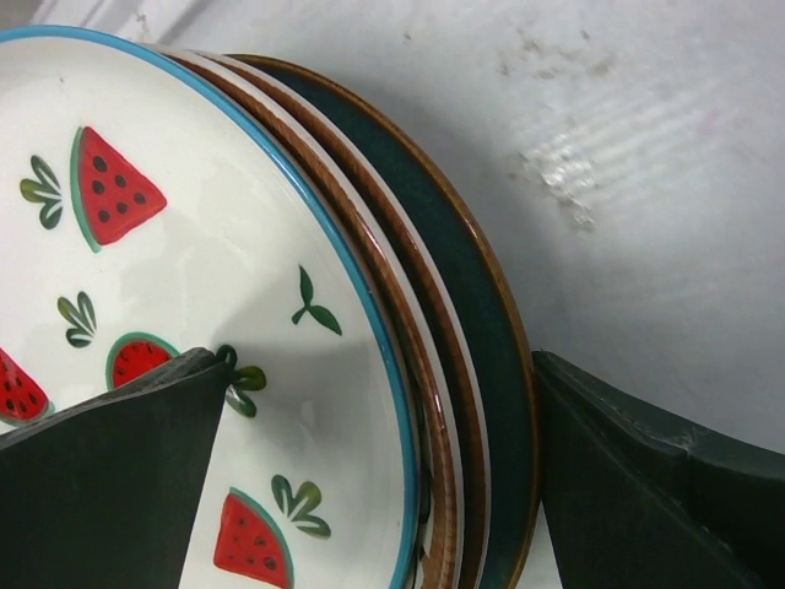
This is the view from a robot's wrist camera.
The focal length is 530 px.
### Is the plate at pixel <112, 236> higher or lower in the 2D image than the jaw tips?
higher

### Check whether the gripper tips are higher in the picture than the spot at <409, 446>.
yes

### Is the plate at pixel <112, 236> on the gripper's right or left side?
left

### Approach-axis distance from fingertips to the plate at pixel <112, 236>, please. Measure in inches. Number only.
1

